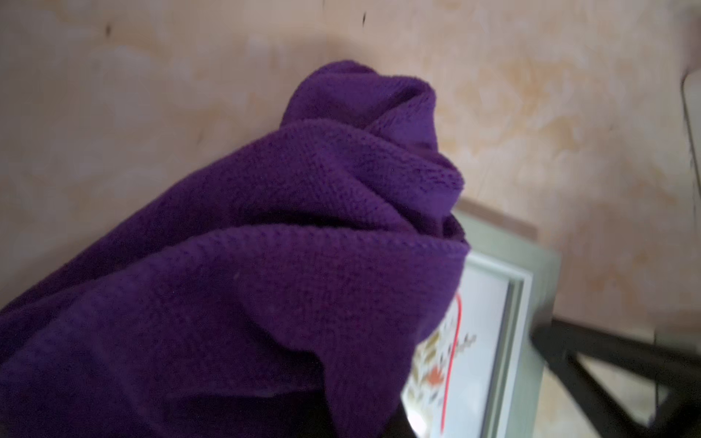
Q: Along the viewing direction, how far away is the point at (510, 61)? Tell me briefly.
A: Roughly 0.17 m.
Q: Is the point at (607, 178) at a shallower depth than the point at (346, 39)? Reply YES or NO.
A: NO.
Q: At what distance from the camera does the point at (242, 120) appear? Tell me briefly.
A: Close to 0.12 m.
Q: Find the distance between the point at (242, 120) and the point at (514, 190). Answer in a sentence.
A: They're about 0.17 m apart.
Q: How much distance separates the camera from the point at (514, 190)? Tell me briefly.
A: 0.17 m or so.
